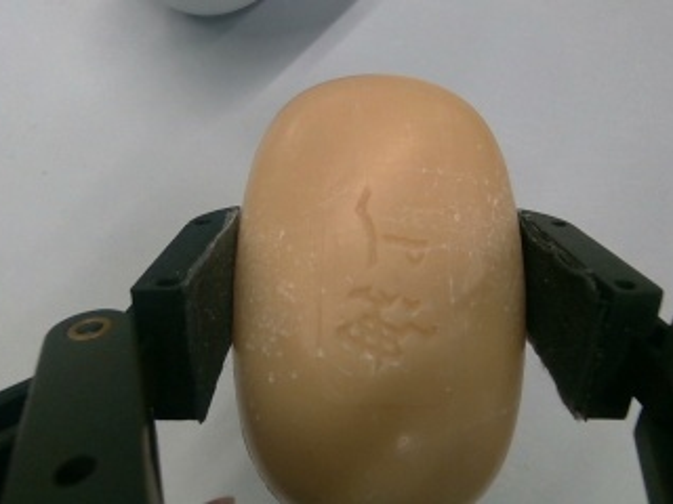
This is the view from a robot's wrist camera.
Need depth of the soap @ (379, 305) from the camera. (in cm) 7.8
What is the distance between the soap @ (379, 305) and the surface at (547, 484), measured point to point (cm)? 12.9
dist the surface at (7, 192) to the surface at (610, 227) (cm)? 24.7
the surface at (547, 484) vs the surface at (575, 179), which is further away surface at (575, 179)
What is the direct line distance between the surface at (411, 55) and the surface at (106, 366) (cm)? 18.4
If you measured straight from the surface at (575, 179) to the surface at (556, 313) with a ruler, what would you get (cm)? 12.6
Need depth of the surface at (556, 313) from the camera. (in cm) 8.5
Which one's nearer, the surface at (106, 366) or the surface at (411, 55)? surface at (106, 366)
